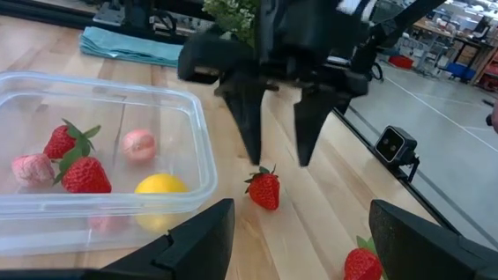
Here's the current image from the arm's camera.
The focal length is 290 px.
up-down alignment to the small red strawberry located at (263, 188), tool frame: 7 cm down
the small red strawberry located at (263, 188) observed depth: 29 cm
